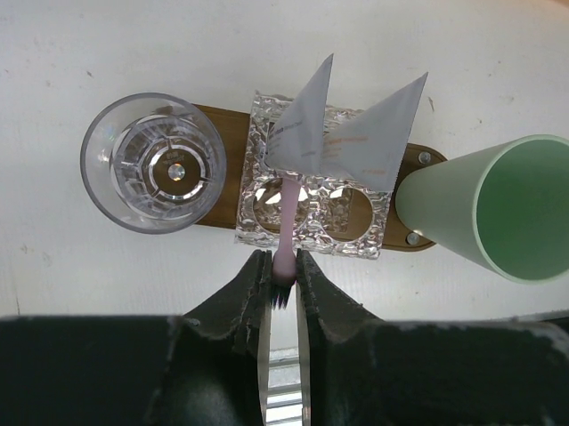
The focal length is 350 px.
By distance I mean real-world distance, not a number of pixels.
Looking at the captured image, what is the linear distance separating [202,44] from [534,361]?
0.34 m

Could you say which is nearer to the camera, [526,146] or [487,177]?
[526,146]

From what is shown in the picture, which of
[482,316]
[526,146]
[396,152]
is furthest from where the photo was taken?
[482,316]

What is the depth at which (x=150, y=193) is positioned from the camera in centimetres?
28.4

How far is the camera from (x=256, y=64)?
32.1 cm

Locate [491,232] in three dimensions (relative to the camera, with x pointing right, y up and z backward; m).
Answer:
(0.164, -0.016, -0.274)

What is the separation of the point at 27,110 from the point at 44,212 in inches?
3.48

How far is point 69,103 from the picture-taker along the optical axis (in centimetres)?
30.2

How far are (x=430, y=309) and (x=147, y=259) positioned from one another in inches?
11.40

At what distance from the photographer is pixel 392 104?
0.16m

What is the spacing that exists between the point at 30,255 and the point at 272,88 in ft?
0.87

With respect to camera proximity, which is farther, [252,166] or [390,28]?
[390,28]

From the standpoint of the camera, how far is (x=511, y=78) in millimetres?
357

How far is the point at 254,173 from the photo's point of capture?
225mm

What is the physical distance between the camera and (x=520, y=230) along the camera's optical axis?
9.84 inches

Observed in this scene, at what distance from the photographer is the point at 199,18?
0.31 m

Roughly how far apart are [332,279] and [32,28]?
1.140 feet

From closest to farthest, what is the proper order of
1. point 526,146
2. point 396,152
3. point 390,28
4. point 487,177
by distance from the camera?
point 396,152, point 526,146, point 487,177, point 390,28

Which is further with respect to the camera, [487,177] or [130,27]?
[130,27]

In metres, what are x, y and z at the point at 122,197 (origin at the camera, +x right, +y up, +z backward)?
(-0.108, 0.010, -0.232)

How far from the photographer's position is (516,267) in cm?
22.0

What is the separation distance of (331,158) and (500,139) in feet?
0.85

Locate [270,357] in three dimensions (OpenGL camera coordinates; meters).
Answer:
(-0.014, -0.145, -0.349)
